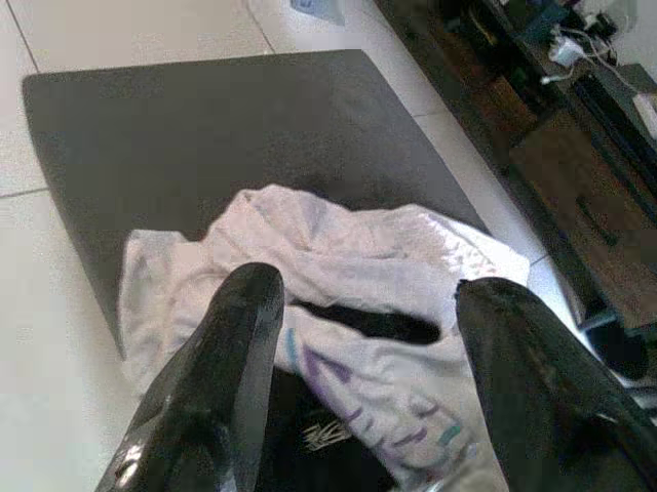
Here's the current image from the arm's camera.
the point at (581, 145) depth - 102.7 cm
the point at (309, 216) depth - 38.6 cm
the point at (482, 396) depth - 9.0 cm
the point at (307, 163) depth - 55.4 cm
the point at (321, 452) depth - 29.6 cm
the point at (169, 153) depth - 48.7 cm
